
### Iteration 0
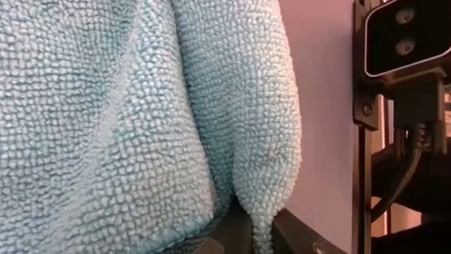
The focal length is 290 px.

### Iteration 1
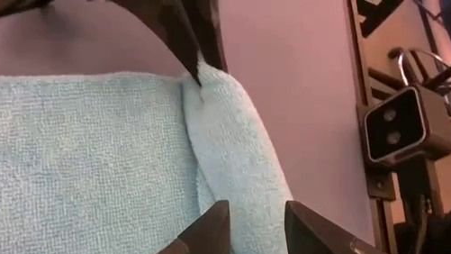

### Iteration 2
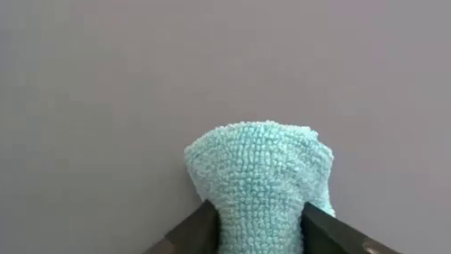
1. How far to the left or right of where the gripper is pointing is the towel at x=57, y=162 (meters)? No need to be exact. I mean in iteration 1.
For the fingers to line up with the towel at x=57, y=162, the hand should shift 0.10 m to the left.
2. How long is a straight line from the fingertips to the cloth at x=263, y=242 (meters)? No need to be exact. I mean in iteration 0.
Distance from the claw tips to the cloth at x=263, y=242 is estimated at 0.02 m.
